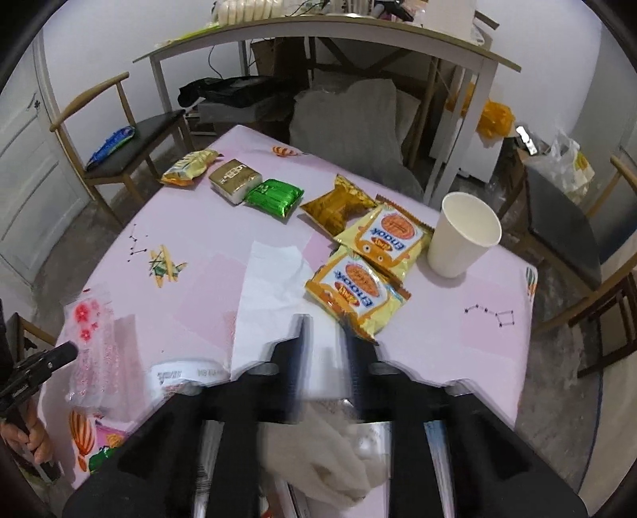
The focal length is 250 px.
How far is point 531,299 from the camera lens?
0.806ft

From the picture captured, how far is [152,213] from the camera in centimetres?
29.3

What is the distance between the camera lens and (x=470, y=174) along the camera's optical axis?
1116 millimetres

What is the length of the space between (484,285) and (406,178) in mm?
791

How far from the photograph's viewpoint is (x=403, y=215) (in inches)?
10.94

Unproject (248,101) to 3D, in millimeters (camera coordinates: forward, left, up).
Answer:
(719, 277, 580)

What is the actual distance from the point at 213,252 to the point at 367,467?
267mm

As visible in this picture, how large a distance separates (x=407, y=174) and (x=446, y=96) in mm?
656

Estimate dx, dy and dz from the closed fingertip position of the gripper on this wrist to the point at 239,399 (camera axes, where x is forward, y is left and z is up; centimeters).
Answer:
(-7.0, 2.6, -0.3)

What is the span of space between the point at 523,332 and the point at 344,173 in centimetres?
33.2

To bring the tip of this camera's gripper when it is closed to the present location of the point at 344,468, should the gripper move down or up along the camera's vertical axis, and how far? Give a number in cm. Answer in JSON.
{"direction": "down", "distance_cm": 13.1}

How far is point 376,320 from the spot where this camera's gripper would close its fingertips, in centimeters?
7.7

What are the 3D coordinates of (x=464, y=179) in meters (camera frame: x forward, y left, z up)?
(1.137, -0.764, 0.453)

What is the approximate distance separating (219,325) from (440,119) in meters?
1.349

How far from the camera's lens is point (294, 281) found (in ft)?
0.761

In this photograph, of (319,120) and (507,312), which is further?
(319,120)

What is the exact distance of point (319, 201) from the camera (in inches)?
10.94

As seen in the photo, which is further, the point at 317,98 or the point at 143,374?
the point at 317,98

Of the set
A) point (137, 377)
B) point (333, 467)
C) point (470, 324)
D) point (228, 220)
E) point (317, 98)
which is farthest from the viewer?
point (317, 98)

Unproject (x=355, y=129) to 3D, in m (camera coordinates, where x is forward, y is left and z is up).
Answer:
(0.921, -0.126, 0.557)

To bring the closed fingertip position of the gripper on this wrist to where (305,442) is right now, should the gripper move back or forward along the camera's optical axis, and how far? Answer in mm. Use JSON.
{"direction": "forward", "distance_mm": 31}

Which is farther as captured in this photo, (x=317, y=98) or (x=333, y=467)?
(x=317, y=98)

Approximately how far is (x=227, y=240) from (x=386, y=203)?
0.647ft

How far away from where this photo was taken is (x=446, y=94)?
1008mm

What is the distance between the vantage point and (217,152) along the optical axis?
0.377m

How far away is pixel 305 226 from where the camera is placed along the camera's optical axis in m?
0.286

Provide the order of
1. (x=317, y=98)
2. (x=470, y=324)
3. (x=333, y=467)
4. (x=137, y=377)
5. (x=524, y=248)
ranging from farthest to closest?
1. (x=317, y=98)
2. (x=524, y=248)
3. (x=470, y=324)
4. (x=137, y=377)
5. (x=333, y=467)
